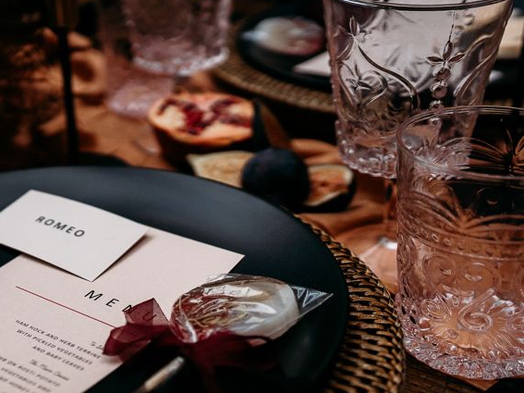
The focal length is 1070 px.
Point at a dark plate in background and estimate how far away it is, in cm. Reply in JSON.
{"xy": [319, 82], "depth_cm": 75.0}
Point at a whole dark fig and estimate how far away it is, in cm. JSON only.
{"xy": [277, 178], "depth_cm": 66.8}
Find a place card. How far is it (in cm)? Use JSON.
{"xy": [63, 233], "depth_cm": 57.8}
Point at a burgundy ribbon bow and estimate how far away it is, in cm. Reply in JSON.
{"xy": [206, 365], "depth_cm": 47.6}
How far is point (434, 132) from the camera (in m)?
0.53
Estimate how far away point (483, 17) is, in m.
0.55
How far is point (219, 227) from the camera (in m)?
0.58
